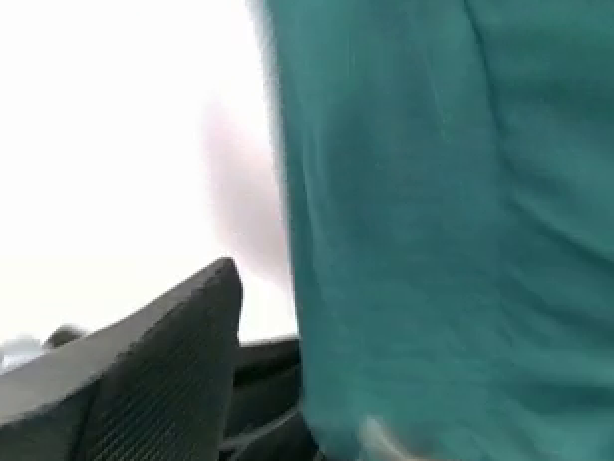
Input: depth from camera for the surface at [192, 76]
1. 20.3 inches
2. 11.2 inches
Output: 2
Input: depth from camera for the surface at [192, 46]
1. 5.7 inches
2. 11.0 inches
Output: 2
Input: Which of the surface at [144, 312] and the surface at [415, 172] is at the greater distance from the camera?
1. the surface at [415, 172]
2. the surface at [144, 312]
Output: 1
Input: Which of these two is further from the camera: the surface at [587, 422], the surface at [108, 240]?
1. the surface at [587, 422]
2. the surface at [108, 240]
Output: 2
